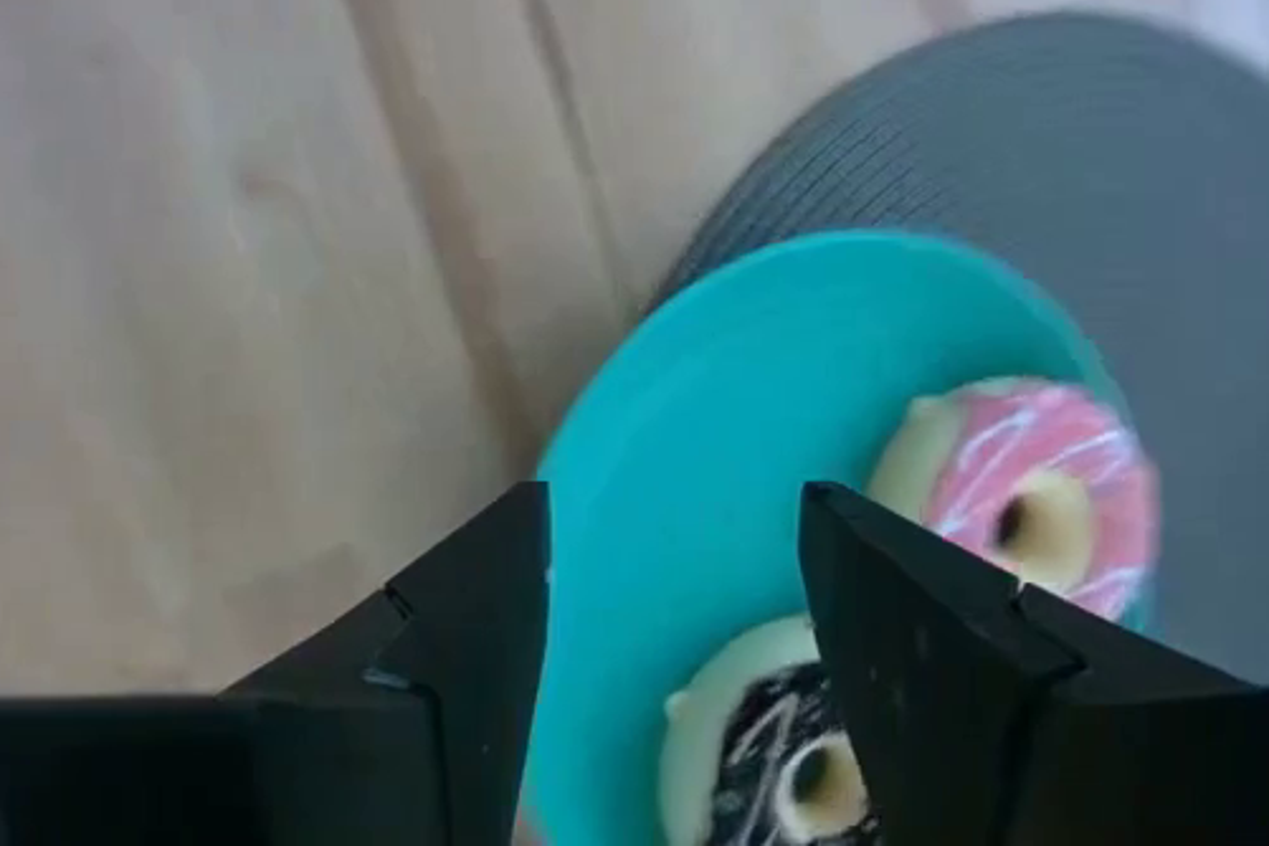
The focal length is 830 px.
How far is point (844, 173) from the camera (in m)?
0.240
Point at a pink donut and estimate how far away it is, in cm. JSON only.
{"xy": [1014, 467], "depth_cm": 21.4}
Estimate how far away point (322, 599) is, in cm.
20.0
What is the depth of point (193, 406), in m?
0.189
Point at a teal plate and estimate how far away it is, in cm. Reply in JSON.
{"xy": [751, 393], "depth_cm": 22.9}
